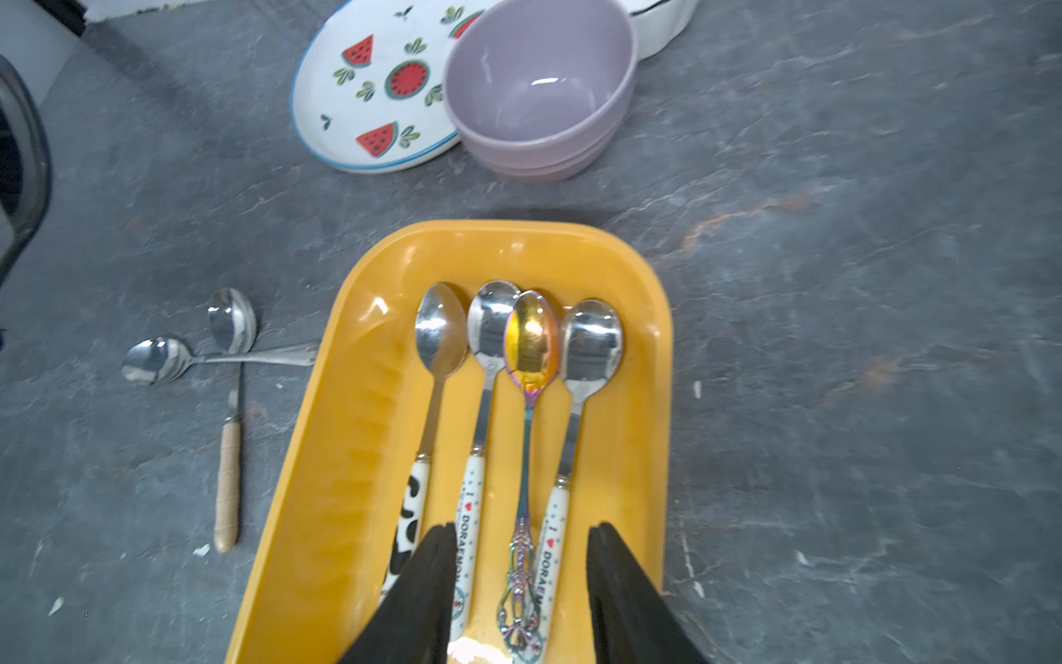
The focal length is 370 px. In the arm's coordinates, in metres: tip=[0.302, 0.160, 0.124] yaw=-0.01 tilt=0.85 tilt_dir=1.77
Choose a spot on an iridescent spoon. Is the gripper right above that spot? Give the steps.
Iridescent spoon: pixel (532, 351)
Going straight down, the gripper lands at: (569, 513)
Error right in the image: about -0.017 m
Error up in the image: about 0.079 m
Image right, in the arm's axes = (cos(yaw), sin(yaw)) = (cos(-0.01), sin(-0.01)) = (1.000, -0.010)
Image up, in the arm's axes = (-sin(yaw), cos(yaw)) = (0.010, 1.000)
Move = error right * image right + error up * image up = -0.017 * (1.000, -0.010) + 0.079 * (0.010, 1.000) = (-0.016, 0.079) m
New position = tip + move = (0.302, 0.160) + (-0.016, 0.079) = (0.286, 0.239) m
Distance to move = sqrt((-0.016)^2 + 0.079^2) = 0.081 m
Lined up (within 0.02 m)? 0.081 >= 0.02, so no
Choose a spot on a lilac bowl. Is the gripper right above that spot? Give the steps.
Lilac bowl: pixel (540, 65)
Going straight down, the gripper lands at: (569, 513)
Error right in the image: about -0.006 m
Error up in the image: about 0.260 m
Image right, in the arm's axes = (cos(yaw), sin(yaw)) = (cos(-0.01), sin(-0.01)) = (1.000, -0.010)
Image up, in the arm's axes = (-sin(yaw), cos(yaw)) = (0.010, 1.000)
Move = error right * image right + error up * image up = -0.006 * (1.000, -0.010) + 0.260 * (0.010, 1.000) = (-0.003, 0.260) m
New position = tip + move = (0.302, 0.160) + (-0.003, 0.260) = (0.299, 0.420) m
Distance to move = sqrt((-0.003)^2 + 0.260^2) = 0.260 m
Lined up (within 0.02 m)? 0.260 >= 0.02, so no
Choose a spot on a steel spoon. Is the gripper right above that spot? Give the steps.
Steel spoon: pixel (440, 314)
Going straight down, the gripper lands at: (569, 513)
Error right in the image: about -0.073 m
Error up in the image: about 0.102 m
Image right, in the arm's axes = (cos(yaw), sin(yaw)) = (cos(-0.01), sin(-0.01)) = (1.000, -0.010)
Image up, in the arm's axes = (-sin(yaw), cos(yaw)) = (0.010, 1.000)
Move = error right * image right + error up * image up = -0.073 * (1.000, -0.010) + 0.102 * (0.010, 1.000) = (-0.072, 0.103) m
New position = tip + move = (0.302, 0.160) + (-0.072, 0.103) = (0.230, 0.263) m
Distance to move = sqrt((-0.072)^2 + 0.103^2) = 0.126 m
Lined up (within 0.02 m)? 0.126 >= 0.02, so no
